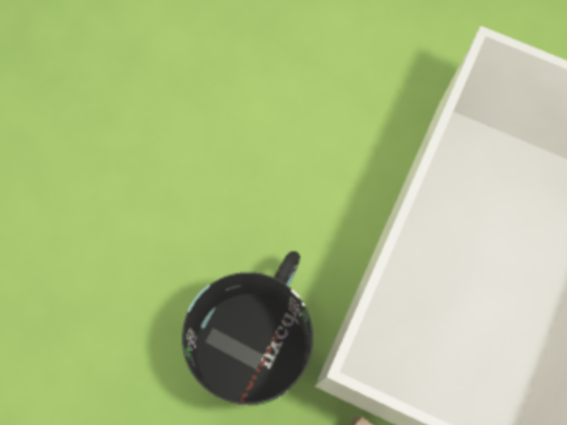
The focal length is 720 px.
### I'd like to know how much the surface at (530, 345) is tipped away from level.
About 0°.

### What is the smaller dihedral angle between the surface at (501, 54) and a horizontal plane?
About 90°.

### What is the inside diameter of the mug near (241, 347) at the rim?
About 3.4 inches.

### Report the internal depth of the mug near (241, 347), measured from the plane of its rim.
About 3.1 inches.

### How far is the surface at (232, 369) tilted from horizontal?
About 0°.

